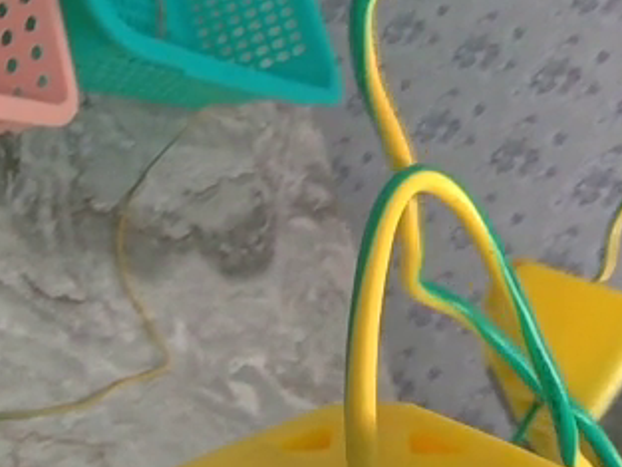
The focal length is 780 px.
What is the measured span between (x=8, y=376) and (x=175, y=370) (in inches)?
4.64

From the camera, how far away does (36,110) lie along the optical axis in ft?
1.079

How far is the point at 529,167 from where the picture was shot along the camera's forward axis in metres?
0.743

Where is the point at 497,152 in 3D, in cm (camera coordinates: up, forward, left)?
(8.1, 76.0, -18.5)

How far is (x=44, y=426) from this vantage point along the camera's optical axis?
0.388m

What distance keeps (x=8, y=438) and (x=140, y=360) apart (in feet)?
0.323

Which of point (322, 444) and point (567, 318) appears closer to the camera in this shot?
point (322, 444)

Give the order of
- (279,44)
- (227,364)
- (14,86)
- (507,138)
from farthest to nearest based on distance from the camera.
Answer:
(507,138) > (279,44) > (227,364) > (14,86)

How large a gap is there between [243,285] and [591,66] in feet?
1.307

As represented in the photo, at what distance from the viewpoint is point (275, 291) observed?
1.985 ft

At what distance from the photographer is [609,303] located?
0.633 ft

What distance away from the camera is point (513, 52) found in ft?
2.479

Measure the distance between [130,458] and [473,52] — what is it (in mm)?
530

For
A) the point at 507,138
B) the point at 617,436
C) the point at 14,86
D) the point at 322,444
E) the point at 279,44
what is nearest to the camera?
the point at 322,444

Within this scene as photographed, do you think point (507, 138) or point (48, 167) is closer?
point (48, 167)

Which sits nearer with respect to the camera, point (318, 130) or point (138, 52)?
point (138, 52)

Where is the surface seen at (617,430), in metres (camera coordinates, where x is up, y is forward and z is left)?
(-0.047, 0.189, -0.074)

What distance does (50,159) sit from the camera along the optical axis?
44.6 centimetres

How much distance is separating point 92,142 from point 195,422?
0.591ft

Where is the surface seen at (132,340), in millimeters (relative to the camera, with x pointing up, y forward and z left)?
(-60, 456, 101)

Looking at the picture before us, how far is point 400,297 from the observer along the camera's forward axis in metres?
0.798

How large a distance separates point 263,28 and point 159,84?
160mm

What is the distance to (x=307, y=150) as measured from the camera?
0.737 meters
